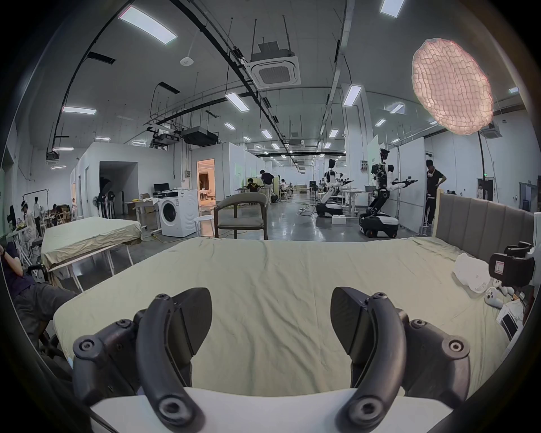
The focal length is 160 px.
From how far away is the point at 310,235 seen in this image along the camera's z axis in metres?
2.740

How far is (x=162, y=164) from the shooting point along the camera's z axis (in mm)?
6455

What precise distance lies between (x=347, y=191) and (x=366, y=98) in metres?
4.673

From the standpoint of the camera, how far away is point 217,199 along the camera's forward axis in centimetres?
760.8

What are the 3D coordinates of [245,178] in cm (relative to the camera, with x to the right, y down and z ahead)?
(-134.5, -205.6, 836.8)

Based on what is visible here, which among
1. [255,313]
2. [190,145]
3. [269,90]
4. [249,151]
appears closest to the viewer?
[255,313]

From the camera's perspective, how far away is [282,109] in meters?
6.949

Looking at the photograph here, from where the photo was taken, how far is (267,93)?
18.562ft

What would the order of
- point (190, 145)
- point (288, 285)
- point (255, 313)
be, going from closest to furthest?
point (255, 313), point (288, 285), point (190, 145)

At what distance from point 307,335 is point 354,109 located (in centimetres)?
716.0

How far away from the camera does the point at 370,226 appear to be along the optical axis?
7.610 feet

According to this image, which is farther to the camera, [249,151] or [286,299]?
[249,151]

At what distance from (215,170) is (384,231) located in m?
7.359

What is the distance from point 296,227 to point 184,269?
110.60 inches

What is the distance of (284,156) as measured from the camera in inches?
310.04

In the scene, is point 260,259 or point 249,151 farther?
point 249,151

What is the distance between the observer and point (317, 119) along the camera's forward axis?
7.481 metres

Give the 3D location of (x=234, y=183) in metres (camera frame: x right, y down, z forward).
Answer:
(-1.762, -1.624, 7.525)

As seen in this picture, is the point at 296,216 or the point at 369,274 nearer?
the point at 369,274

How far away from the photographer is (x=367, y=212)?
98.59 inches

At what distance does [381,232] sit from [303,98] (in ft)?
21.523

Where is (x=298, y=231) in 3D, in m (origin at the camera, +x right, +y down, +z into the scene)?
(0.528, 0.282, 3.013)

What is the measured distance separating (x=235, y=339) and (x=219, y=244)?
758 millimetres
